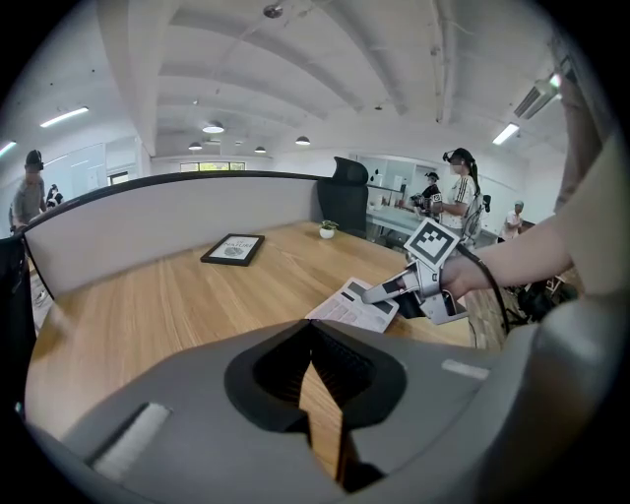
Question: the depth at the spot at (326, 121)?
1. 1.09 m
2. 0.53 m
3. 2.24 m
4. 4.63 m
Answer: 4

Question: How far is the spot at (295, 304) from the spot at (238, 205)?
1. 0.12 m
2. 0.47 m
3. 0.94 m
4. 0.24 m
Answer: 2

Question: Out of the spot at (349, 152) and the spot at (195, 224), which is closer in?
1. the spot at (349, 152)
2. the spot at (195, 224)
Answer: 2

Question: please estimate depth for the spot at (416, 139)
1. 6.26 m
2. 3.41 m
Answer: 2

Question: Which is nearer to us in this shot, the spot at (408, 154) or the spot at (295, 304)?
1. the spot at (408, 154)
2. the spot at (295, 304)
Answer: 2

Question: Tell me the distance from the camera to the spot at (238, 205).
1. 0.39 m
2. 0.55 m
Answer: 2

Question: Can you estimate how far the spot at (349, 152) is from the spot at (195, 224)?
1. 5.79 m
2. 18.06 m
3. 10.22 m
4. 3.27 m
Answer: 1

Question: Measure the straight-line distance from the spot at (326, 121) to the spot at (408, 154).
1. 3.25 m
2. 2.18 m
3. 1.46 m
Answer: 1

